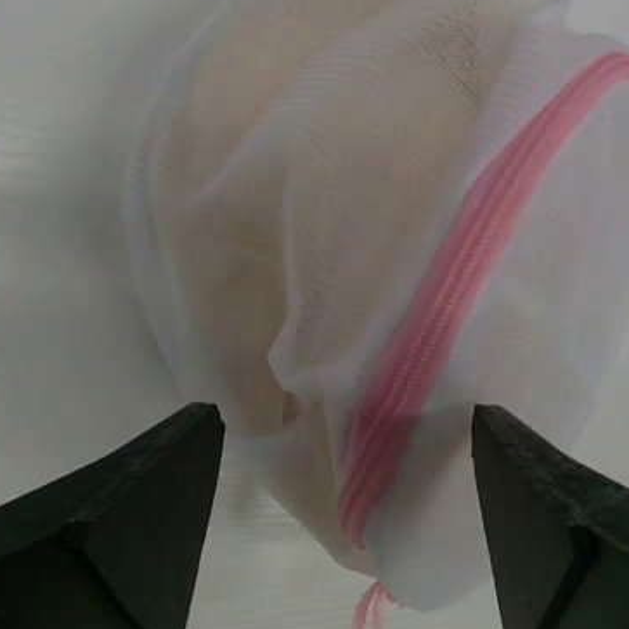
**Question:** Is the target, the bag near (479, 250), left or right of where the fingers are?
**Answer:** right

**Question:** Find the depth of the pink zipper edging. (in centimetres)
**Answer:** 13.8 centimeters

**Question:** How far does the hand have to reach forward to get level with the bag? (in centimetres)
**Answer:** 1.7 centimeters

**Question:** Tell me which way, left or right, the TCP should go for the pink zipper edging.
**Answer:** right

